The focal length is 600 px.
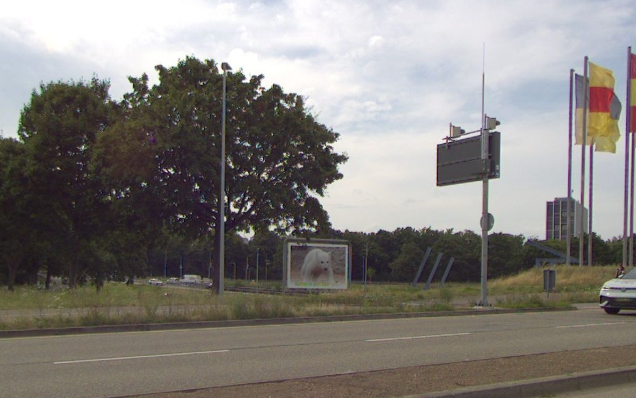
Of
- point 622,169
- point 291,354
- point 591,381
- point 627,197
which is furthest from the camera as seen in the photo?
point 627,197

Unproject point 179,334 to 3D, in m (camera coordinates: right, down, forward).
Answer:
(-2.65, 2.48, 11.13)

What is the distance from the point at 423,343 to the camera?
413 inches

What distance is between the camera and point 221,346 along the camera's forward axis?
9.66 m

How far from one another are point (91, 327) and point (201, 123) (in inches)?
953

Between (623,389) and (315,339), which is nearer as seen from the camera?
(623,389)

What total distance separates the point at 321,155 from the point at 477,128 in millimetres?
12317

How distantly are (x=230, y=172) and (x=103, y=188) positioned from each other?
7692mm

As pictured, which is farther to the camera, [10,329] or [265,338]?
[10,329]

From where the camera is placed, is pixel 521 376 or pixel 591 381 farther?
pixel 591 381

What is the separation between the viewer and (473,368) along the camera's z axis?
6.96 metres

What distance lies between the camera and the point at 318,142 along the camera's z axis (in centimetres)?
3398

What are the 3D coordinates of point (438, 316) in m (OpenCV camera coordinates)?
(3.11, 2.96, 16.08)

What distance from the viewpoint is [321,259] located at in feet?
233

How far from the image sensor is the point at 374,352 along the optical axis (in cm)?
918

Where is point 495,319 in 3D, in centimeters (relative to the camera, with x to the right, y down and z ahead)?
(426, 285, 1513)

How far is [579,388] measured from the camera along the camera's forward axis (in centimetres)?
687

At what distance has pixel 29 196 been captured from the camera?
34.1m

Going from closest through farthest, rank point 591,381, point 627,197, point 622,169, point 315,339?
point 591,381 → point 315,339 → point 622,169 → point 627,197

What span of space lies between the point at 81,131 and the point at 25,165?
12.5 ft

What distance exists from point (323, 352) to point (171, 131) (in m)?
20.2

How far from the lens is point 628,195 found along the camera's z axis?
64120mm

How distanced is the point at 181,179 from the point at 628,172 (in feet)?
168
